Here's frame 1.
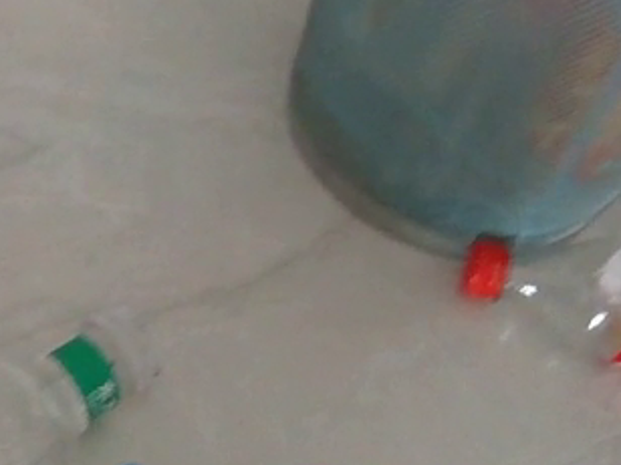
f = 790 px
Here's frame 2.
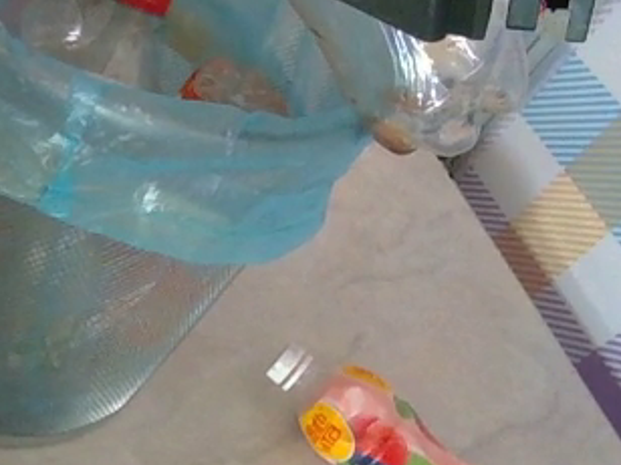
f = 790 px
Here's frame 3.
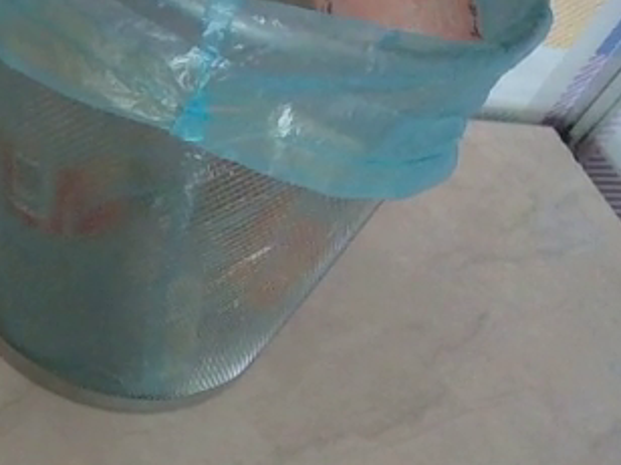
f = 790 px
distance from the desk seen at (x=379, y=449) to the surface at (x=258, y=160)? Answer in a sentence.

The distance is about 30 centimeters.

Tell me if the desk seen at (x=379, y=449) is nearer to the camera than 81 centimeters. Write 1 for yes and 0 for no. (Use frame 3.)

1

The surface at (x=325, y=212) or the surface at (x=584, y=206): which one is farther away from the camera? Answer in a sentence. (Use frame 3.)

The surface at (x=584, y=206) is the farther one.

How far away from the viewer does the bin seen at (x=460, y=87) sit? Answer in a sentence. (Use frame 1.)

It's roughly 38 centimeters from the lens.

